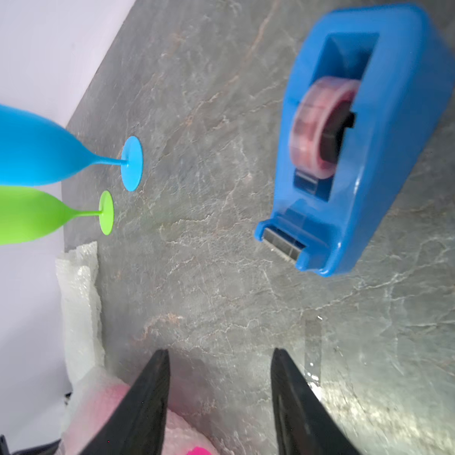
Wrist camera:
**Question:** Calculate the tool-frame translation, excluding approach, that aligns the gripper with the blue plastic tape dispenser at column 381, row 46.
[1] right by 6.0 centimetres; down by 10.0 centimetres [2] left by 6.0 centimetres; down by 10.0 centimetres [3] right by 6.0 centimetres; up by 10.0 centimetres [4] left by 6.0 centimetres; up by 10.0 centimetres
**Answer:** [3] right by 6.0 centimetres; up by 10.0 centimetres

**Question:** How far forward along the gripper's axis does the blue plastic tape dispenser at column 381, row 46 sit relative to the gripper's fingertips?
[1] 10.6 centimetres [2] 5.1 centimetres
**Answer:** [2] 5.1 centimetres

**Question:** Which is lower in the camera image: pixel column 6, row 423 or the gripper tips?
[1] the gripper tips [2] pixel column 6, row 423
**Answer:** [2] pixel column 6, row 423

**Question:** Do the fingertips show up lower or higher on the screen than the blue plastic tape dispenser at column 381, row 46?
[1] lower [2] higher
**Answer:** [1] lower

